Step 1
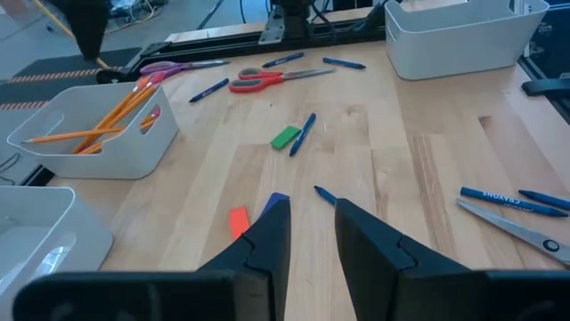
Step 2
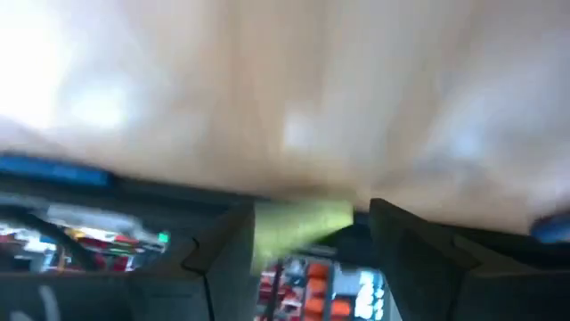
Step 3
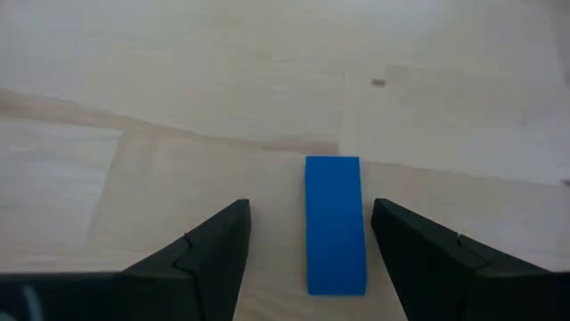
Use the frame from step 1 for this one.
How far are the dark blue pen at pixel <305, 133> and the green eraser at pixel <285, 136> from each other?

29 millimetres.

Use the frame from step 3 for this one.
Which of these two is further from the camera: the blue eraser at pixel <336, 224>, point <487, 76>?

Point <487, 76>.

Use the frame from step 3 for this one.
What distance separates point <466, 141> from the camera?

119 millimetres.

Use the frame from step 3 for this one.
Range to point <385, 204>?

99 millimetres.

